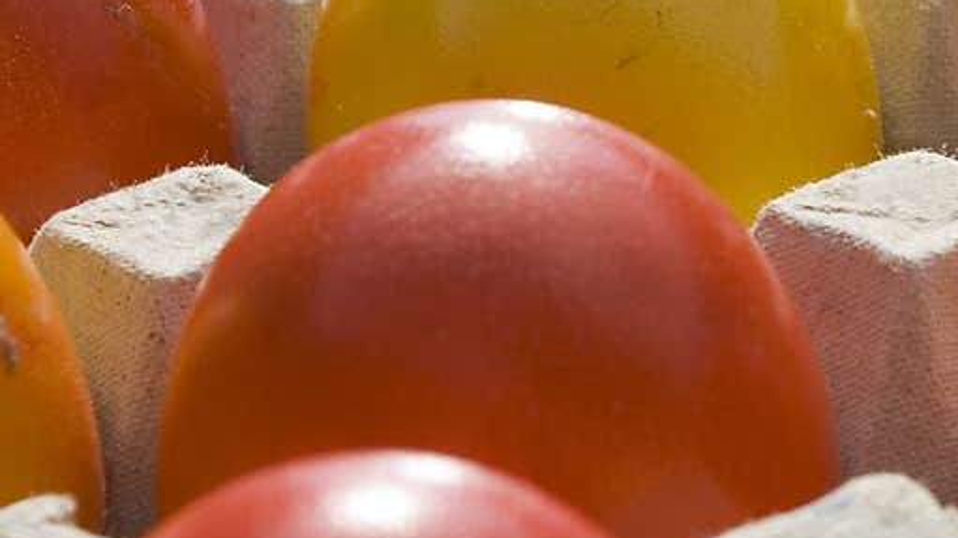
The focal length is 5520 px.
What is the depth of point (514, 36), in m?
0.45
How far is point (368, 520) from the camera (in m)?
0.36
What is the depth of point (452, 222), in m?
0.40
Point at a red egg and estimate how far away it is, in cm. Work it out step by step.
Position in the image: (514, 319)
Endpoints: (201, 287), (816, 372)
Size in the image = √((816 − 201)² + (372 − 287)²) = 621 px
Real size ≈ 4.5 cm
Depth = focal length × real size / size in the image = 5520 × 4.5 / 621 = 40.0 cm
